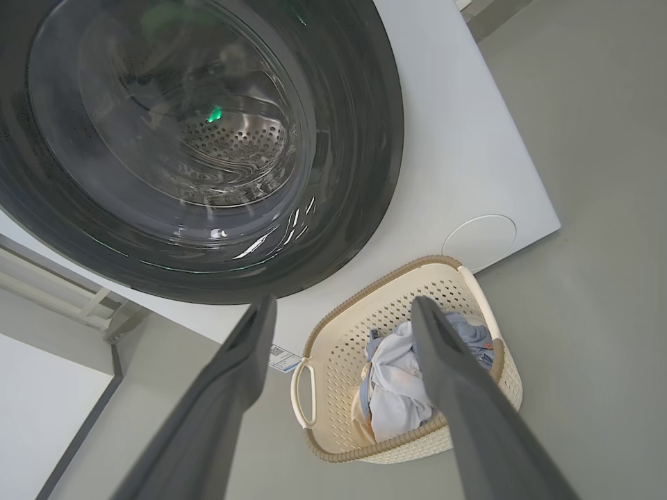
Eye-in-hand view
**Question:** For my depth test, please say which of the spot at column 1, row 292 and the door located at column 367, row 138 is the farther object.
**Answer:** The farther one is the spot at column 1, row 292.

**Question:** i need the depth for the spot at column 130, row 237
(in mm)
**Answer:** It's roughly 452 mm from the lens.

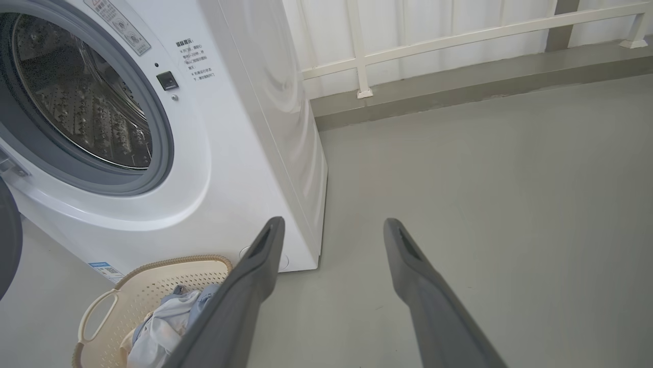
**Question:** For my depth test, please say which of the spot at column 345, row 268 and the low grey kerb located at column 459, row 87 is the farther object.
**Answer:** The farther one is the low grey kerb located at column 459, row 87.

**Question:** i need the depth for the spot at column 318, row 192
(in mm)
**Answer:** It's roughly 676 mm from the lens.

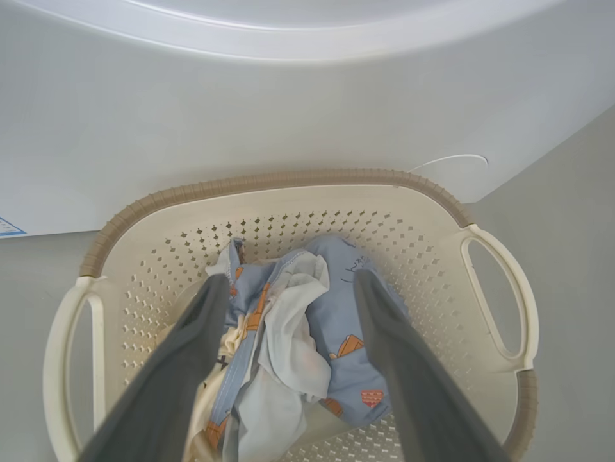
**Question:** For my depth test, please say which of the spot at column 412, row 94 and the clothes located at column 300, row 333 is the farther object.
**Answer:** The farther one is the clothes located at column 300, row 333.

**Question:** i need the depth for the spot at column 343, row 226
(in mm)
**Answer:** It's roughly 303 mm from the lens.

